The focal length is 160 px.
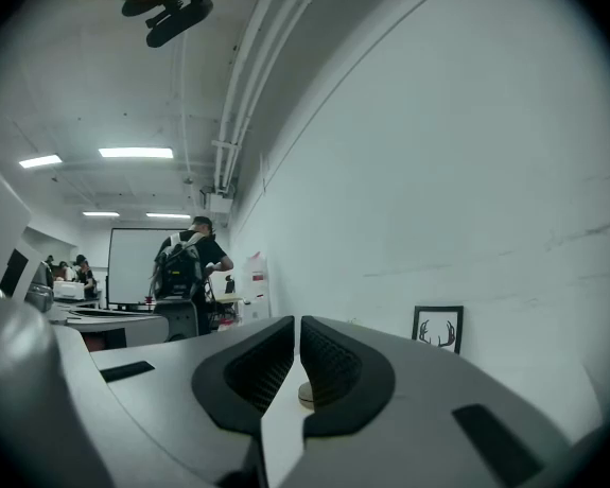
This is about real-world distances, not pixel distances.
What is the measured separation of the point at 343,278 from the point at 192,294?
105.3 cm

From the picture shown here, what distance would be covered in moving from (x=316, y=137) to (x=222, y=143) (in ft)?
4.616

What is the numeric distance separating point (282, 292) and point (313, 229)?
0.701 m

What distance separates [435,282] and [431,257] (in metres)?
0.082

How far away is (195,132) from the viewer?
197.1 cm

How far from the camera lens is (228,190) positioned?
3042 mm

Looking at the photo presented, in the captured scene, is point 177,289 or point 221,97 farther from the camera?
point 221,97

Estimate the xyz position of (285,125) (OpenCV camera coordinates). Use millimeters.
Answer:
(-178, -1144, 1327)

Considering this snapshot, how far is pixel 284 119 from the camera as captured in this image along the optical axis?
52.90 inches

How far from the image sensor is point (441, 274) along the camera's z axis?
414mm

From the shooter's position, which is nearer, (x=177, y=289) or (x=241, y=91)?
(x=177, y=289)

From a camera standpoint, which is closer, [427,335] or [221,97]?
[427,335]

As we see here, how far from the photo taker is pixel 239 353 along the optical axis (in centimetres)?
6.5

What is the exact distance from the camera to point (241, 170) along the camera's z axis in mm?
3004

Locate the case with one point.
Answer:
(307, 394)

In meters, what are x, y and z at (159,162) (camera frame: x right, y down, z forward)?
(-2.792, -1.542, 2.209)

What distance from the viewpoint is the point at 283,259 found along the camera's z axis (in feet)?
4.526

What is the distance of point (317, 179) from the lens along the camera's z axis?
0.957 meters
